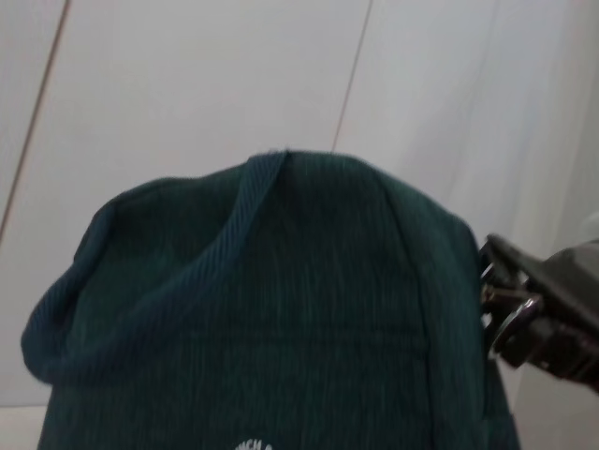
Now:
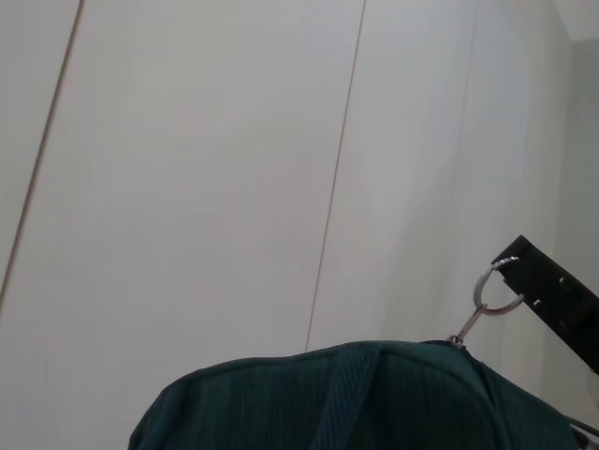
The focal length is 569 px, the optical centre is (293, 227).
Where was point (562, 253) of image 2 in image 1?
[575, 185]
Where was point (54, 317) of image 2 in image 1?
[74, 175]
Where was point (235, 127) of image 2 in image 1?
[255, 14]
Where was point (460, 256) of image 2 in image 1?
[469, 174]
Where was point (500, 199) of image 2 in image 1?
[518, 122]
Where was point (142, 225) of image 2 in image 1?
[159, 100]
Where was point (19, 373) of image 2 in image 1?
[41, 221]
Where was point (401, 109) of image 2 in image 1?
[426, 15]
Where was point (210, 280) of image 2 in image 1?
[220, 163]
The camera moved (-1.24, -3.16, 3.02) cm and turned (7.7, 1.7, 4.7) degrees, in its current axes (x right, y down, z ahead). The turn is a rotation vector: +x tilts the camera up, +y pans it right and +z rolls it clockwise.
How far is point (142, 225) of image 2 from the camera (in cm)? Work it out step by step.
Match in image 1: (159, 100)
Lens distortion: small
Corrected for the turn = (159, 100) rotated by (-7.7, -1.7, -4.7) degrees = (137, 190)
Disparity in y = 190 - 225 = -35 px
Pixels from centre = 190 - 227 = -37 px
Depth = (focal length * move down - pixels from centre * move ahead) / disparity = (569 * (-3.16) - (-37) * 3.02) / (-35) = (-1798.04 - (-111.74)) / (-35) = -1686.3 / (-35) = 48.2 cm
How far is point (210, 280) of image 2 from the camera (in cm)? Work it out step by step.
Match in image 1: (220, 163)
Lens distortion: small
Corrected for the turn = (220, 163) rotated by (-7.7, -1.7, -4.7) degrees = (201, 246)
Disparity in y = 246 - 280 = -34 px
Pixels from centre = 246 - 227 = 19 px
Depth = (focal length * move down - pixels from centre * move ahead) / disparity = (569 * (-3.16) - 19 * 3.02) / (-34) = (-1798.04 - 57.38) / (-34) = -1855.42 / (-34) = 54.6 cm
